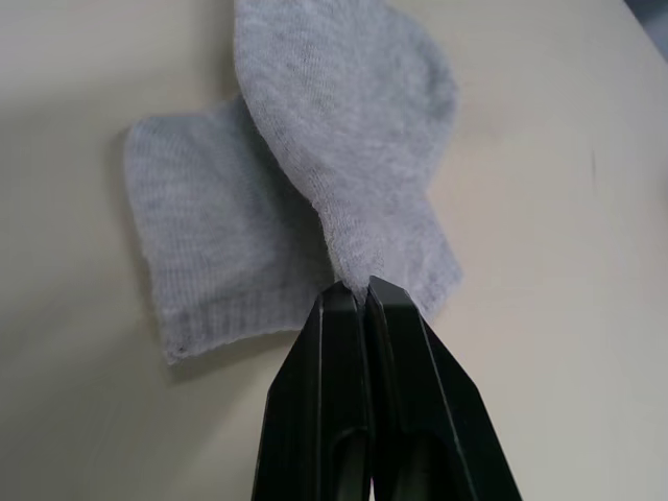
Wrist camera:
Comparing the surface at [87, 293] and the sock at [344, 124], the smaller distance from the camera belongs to the surface at [87, 293].
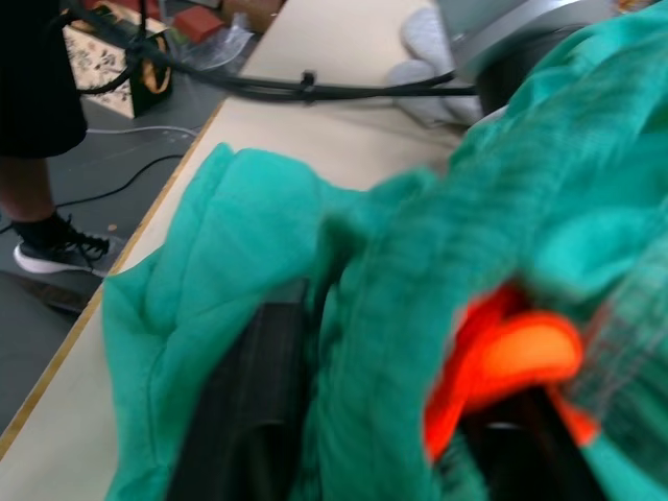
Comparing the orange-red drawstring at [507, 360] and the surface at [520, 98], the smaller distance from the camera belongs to the orange-red drawstring at [507, 360].
